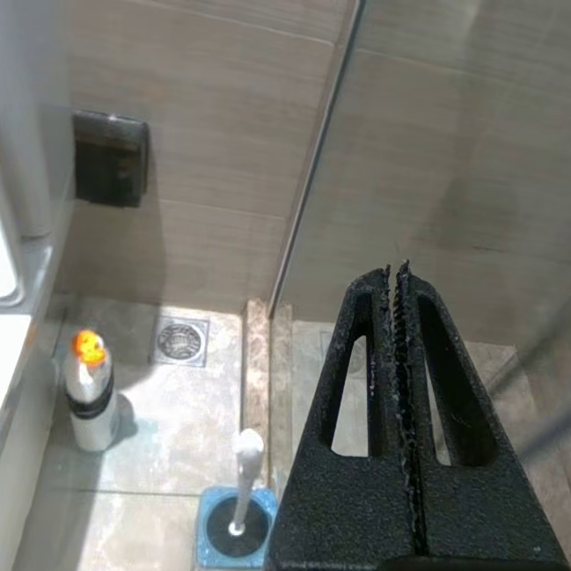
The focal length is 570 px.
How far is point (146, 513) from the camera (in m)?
0.870
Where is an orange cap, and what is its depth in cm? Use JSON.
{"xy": [90, 350], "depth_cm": 70.9}
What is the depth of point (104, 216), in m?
0.891
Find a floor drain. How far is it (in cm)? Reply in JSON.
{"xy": [179, 333], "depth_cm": 107.3}
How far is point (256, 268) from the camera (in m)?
1.016
